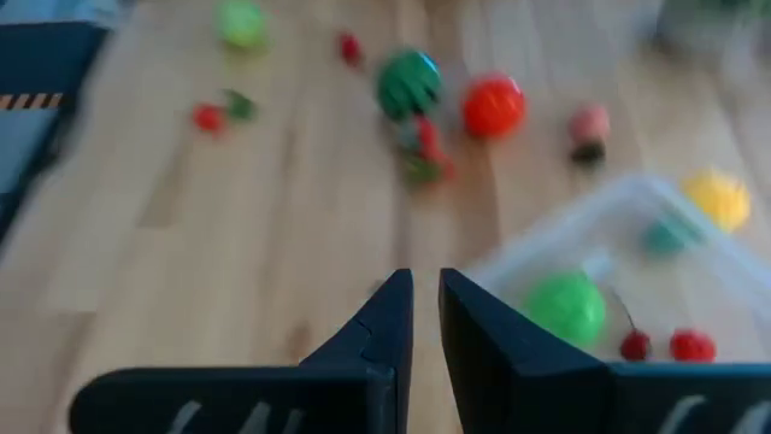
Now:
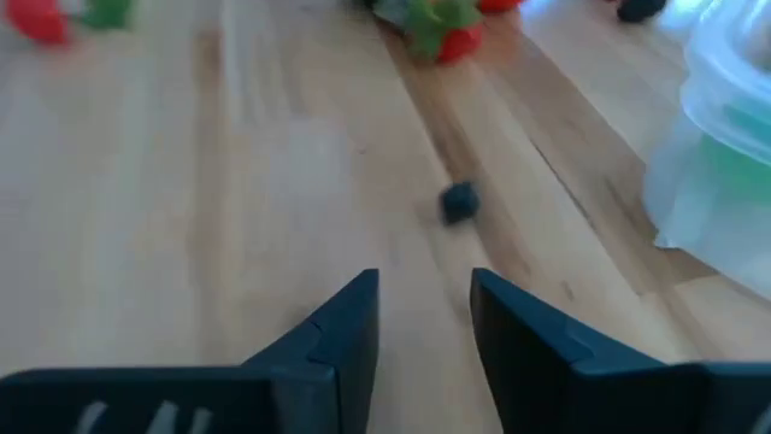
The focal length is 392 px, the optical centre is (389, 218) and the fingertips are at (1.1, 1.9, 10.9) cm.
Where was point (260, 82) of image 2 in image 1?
[312, 179]
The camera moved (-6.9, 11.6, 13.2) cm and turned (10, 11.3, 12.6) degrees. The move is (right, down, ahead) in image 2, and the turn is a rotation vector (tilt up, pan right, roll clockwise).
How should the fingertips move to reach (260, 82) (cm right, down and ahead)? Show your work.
Match in image 1: (312, 179)
Lens distortion: small
Corrected for the turn = (312, 179) rotated by (-10, -11.3, -12.6) degrees = (228, 275)
Shift in y = 275 - 82 = 193 px
Pixels from centre = 275 - 218 = 57 px
Depth = (focal length * move down - pixels from centre * move ahead) / shift = (392 * 11.6 - 57 * 13.2) / 193 = (4547.2 - 752.4) / 193 = 3794.8 / 193 = 19.7 cm
Right of the camera = (x - centre x) * depth / focal length = (260 - 389) * 19.7 / 392 = -6.5 cm
Down from the camera = (y - centre y) * depth / focal length = (82 - 218) * 19.7 / 392 = -6.8 cm
From the fingertips = (right, down, depth) - fingertips = (-6.5, -6.8, 19.7) - (1.1, 1.9, 10.9) = (-7.6, -8.7, 8.8) cm
Between the fingers? no
